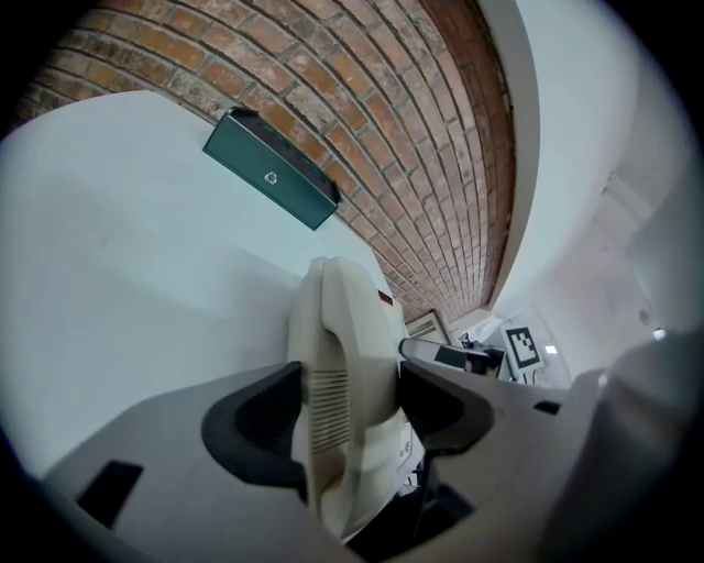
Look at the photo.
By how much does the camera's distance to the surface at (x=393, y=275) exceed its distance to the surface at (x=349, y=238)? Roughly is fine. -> 36cm
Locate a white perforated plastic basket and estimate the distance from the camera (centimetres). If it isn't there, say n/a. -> n/a
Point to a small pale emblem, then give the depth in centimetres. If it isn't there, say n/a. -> (x=272, y=177), 22cm
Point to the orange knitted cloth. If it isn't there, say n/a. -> n/a
